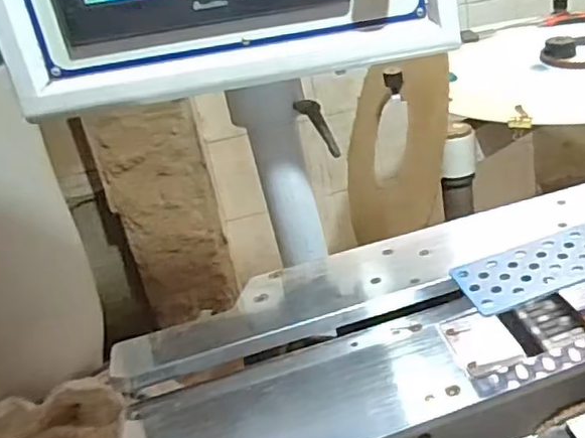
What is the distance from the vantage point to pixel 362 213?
1.467 m

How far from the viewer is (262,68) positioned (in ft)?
2.126

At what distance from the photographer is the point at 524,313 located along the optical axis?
59.6 centimetres

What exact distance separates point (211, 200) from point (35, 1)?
1.455 meters

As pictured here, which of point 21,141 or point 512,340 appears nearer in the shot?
point 512,340

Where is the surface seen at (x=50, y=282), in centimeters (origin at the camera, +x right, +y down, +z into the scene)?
(-62.6, 15.9, 191.5)

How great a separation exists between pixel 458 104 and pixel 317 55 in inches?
22.77

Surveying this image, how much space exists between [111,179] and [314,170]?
26.77 inches

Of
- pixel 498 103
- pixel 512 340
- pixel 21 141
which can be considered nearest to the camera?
pixel 512 340

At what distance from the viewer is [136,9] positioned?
2.084 feet

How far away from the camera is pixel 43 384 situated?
75.16 inches

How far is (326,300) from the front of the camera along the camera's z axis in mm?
685

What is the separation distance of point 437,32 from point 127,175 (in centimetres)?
152.0

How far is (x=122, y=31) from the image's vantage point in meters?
0.648

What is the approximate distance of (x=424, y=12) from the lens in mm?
635

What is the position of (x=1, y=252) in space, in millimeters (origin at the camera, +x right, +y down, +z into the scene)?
(-724, 72, 1848)

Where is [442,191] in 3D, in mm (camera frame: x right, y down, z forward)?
(277, -50, 1126)

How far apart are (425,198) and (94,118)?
3.600 ft

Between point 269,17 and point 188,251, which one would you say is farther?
point 188,251

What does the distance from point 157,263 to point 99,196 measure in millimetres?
278

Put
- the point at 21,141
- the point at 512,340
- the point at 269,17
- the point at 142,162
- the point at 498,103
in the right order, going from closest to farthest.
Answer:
the point at 512,340 → the point at 269,17 → the point at 498,103 → the point at 21,141 → the point at 142,162

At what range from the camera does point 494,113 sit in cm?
108.5
